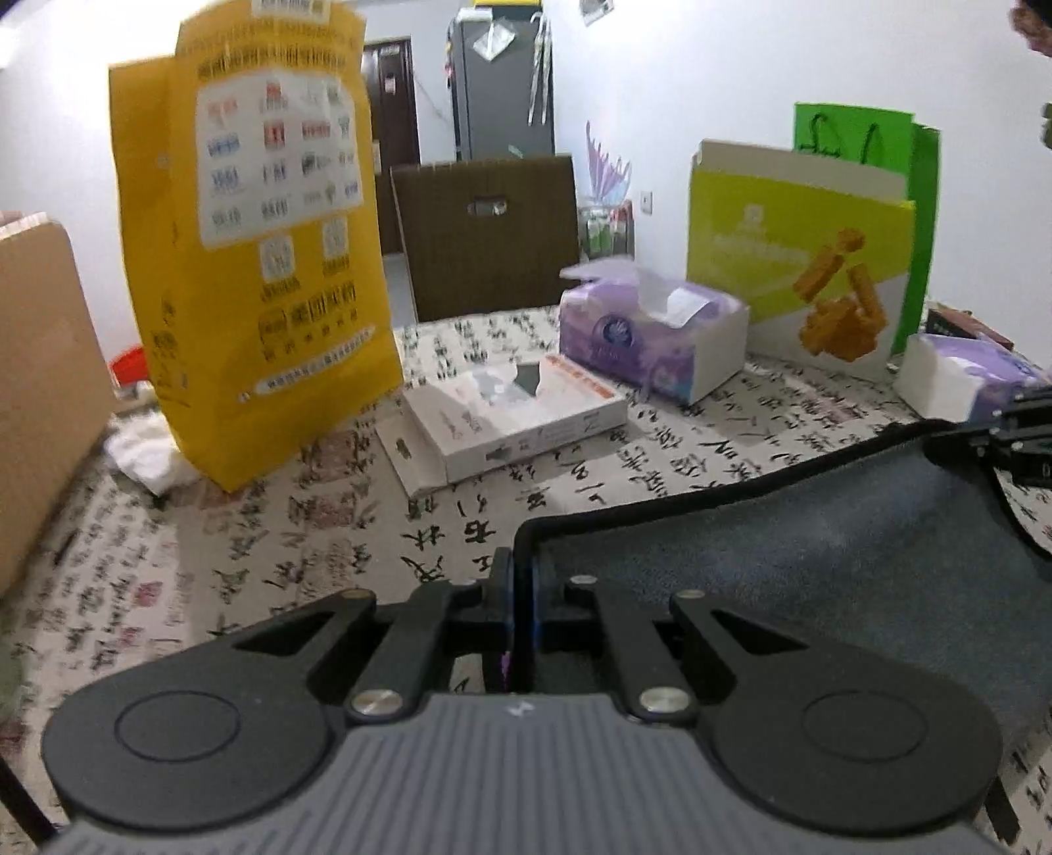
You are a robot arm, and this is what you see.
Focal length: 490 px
Operator: If this photo were printed on thin paper and viewed from the printed side, on which side would the lime gift bag at (816, 256) be: left or right?
[A] right [B] left
Robot: A
Operator: Which way, right or left, is the wrong direction to pan the camera to centre the lime gift bag at (816, 256)?
[A] right [B] left
Robot: B
